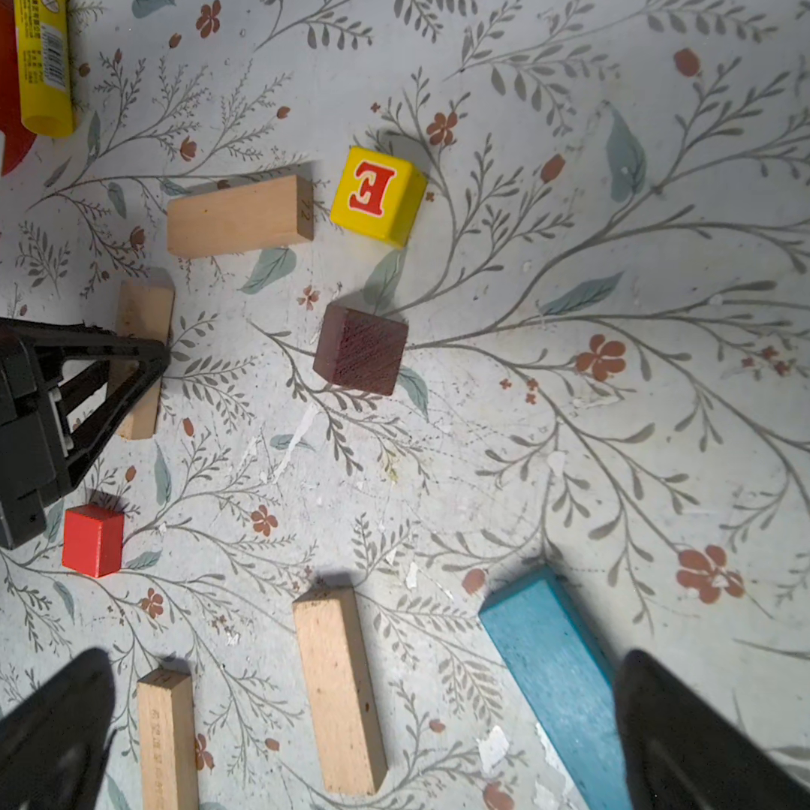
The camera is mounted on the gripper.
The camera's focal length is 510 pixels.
Input: After exchanging the positions of the red cube at [93, 529] and the blue plank at [534, 623], would the camera see the blue plank at [534, 623] as the nearer of the two?
Output: No.
Input: Making a collage where they overlap and the real depth order is kept, which of the blue plank at [534, 623] or the red cube at [93, 529] goes in front?
Output: The blue plank.
Input: If the red cube at [93, 529] and the tan plank at [328, 623] swapped places, on which side of the red cube at [93, 529] would the tan plank at [328, 623] then be in the image, left or right?
Output: Left.
Input: If we keep only the pixel columns to the right of the red cube at [93, 529]'s center, is the blue plank at [534, 623]'s center kept?
Output: Yes.
Input: When the wrist drifts left in the image from above the tan plank at [328, 623], is it going toward or away from the blue plank at [534, 623]?
Output: Away from.
